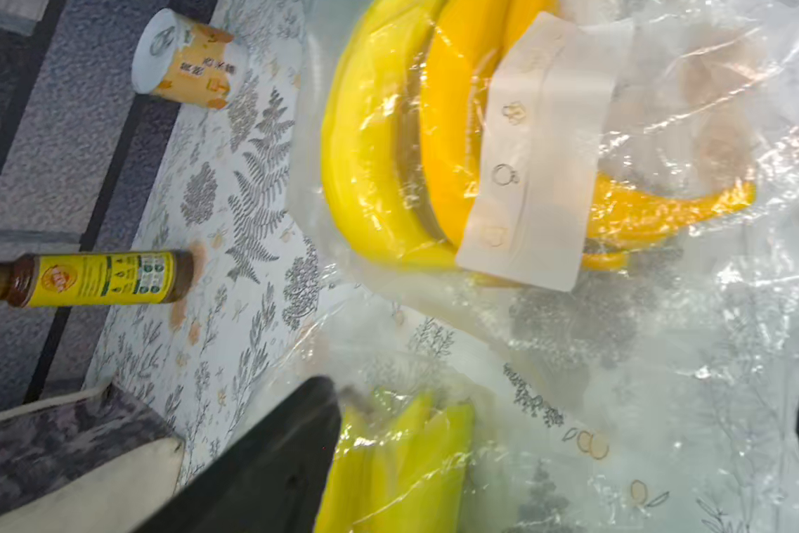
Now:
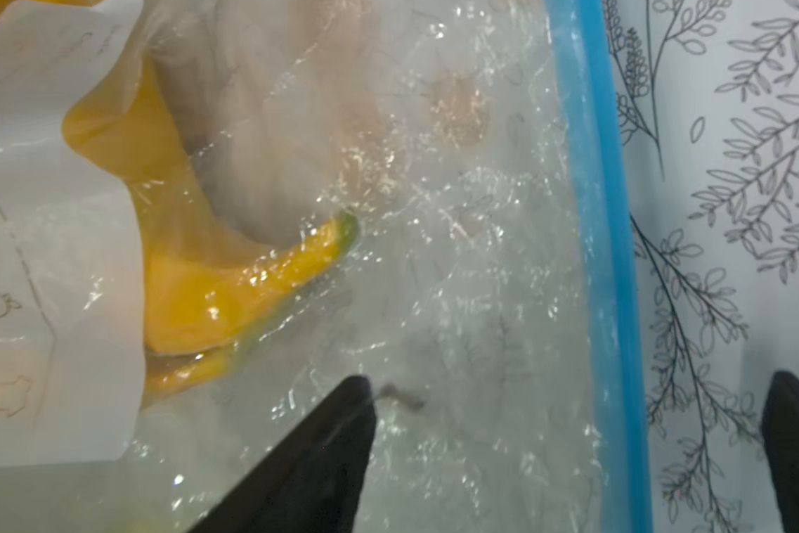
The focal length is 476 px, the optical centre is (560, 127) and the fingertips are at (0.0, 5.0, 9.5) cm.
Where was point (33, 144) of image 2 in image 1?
[590, 90]
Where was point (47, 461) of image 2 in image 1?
[509, 280]
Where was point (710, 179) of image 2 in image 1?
out of view
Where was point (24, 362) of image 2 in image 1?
[503, 217]
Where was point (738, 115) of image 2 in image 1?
out of view
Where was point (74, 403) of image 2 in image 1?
[532, 250]
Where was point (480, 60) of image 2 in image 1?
out of view
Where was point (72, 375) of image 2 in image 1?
[535, 232]
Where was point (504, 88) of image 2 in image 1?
out of view
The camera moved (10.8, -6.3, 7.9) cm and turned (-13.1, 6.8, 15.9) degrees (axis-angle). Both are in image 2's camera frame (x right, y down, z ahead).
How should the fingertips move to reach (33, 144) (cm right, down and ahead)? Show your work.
Match in image 1: (590, 90)
Lens distortion: small
Without the rotation = (590, 90) rotated by (13.1, -6.8, -15.9) degrees = (507, -22)
Disparity in x = 507 − 33 = 474 px
Pixels from centre = 507 − 560 = -53 px
Depth = (focal length × move right − pixels from centre × move ahead) ÷ disparity = (476 × 10.8 − (-53) × 7.9) ÷ 474 = (5140.8 − (-418.7)) ÷ 474 = 5559.5 ÷ 474 = 11.7 cm
Right of the camera = (x − centre x) × depth ÷ focal length = (33 − 560) × 11.7 ÷ 476 = -13.0 cm
Down from the camera = (y − centre y) × depth ÷ focal length = (144 − 127) × 11.7 ÷ 476 = 0.4 cm
Offset = (right, down, depth) − fingertips = (-13.0, 0.4, 11.7) − (0.0, 5.0, 9.5) = (-13.0, -4.6, 2.2) cm
Between the fingers? no
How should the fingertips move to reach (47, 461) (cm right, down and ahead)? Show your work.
Match in image 1: (509, 280)
Lens distortion: small
Without the rotation = (509, 280) rotated by (13.1, -6.8, -15.9) degrees = (483, 184)
Disparity in x = 483 − 47 = 436 px
Pixels from centre = 483 − 560 = -77 px
Depth = (focal length × move right − pixels from centre × move ahead) ÷ disparity = (476 × 10.8 − (-77) × 7.9) ÷ 436 = (5140.8 − (-608.3)) ÷ 436 = 5749.1 ÷ 436 = 13.2 cm
Right of the camera ≈ -14.3 cm
Down from the camera ≈ 8.7 cm
Offset = (right, down, depth) − fingertips = (-14.3, 8.7, 13.2) − (0.0, 5.0, 9.5) = (-14.3, 3.7, 3.7) cm
Between the fingers? no
